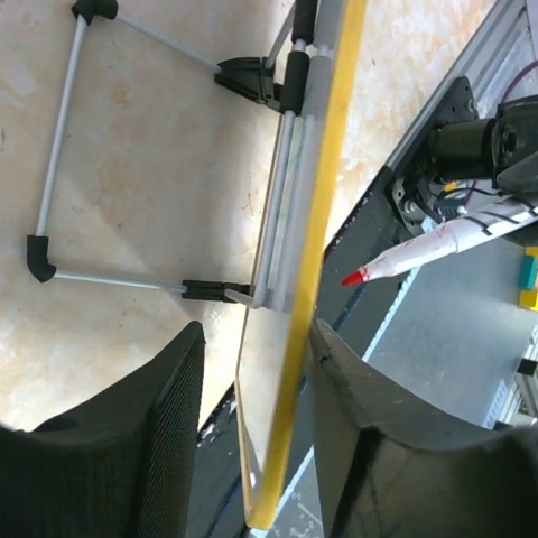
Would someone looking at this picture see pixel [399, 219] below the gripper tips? No.
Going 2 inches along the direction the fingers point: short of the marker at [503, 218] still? no
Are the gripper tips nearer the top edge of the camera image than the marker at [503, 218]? No.
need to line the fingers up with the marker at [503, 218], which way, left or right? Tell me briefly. The marker at [503, 218] lies to the gripper's right.
